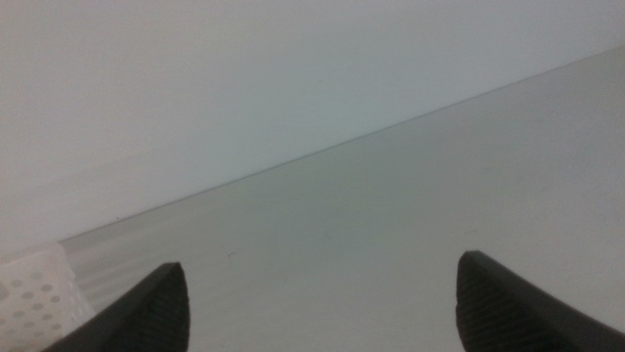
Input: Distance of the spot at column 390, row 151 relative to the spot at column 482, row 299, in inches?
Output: 21.4 in.
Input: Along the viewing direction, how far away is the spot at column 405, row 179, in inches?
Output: 23.5 in.
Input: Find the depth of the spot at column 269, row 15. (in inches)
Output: 19.8 in.
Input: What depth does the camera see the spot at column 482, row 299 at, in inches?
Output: 4.1 in.
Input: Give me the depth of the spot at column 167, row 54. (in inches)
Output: 18.9 in.
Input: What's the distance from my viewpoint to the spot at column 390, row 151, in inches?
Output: 25.2 in.
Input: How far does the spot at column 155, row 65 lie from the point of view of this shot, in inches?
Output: 19.0 in.
